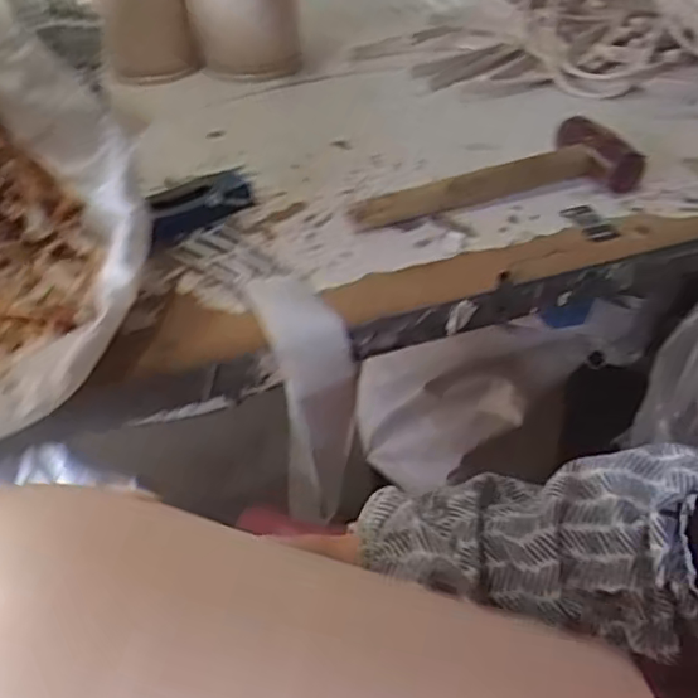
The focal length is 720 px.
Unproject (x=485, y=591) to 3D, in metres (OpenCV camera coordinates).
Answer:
(0.078, 0.139, 0.412)

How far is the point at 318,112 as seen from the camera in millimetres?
963

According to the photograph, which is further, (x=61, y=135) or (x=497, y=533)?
(x=61, y=135)

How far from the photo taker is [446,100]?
3.020 feet

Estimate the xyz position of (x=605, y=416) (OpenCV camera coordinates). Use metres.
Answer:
(0.402, 0.106, 1.131)

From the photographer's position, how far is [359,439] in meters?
1.211

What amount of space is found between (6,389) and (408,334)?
1.042 feet

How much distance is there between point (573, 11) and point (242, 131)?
1.694 feet

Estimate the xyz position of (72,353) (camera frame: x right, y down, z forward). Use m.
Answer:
(-0.186, 0.003, 0.485)

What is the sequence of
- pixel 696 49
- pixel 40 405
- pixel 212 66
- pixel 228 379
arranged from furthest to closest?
pixel 212 66 → pixel 696 49 → pixel 228 379 → pixel 40 405

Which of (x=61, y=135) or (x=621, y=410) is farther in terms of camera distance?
(x=621, y=410)

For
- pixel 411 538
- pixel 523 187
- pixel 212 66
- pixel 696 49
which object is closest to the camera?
pixel 411 538

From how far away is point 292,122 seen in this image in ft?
3.200

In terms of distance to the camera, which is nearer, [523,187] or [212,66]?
[523,187]

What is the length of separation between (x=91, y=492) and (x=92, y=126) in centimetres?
39.3

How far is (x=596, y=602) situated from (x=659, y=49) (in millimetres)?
789

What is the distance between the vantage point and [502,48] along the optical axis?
0.980 metres

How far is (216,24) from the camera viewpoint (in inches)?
40.87

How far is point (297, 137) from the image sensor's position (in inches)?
38.89

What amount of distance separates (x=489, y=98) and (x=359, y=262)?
422 millimetres

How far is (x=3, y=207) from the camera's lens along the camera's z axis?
611 mm

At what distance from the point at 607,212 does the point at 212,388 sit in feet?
1.374

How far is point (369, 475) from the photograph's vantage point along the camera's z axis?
1.260 m
